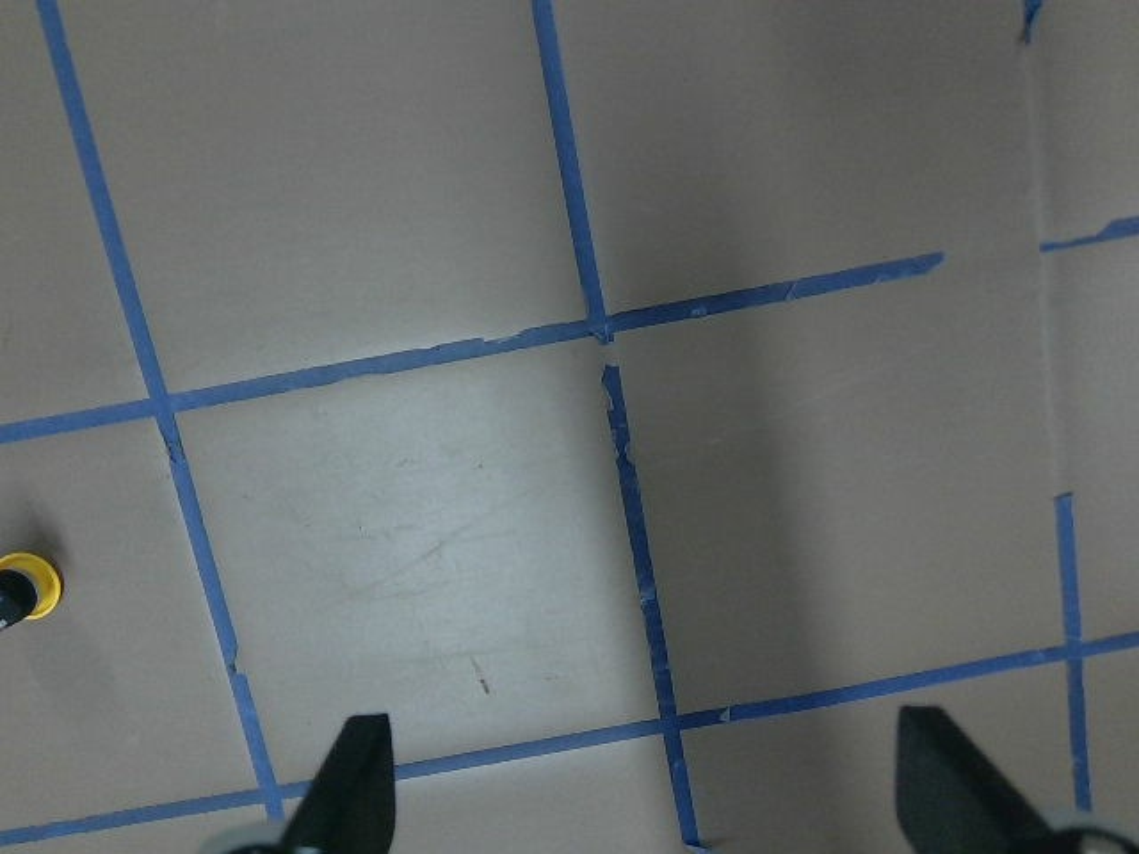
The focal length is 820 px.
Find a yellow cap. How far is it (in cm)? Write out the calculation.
Position in the image: (48, 586)
Endpoints: (20, 553), (49, 610)
Apparent span = √((49 − 20)² + (610 − 553)²) = 64 px
Real span ≈ 3.5 cm
Depth = focal length × real span / apparent span = 820 × 3.5 / 64 = 44.8 cm
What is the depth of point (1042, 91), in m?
0.425
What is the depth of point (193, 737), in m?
0.485
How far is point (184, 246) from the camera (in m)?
0.430
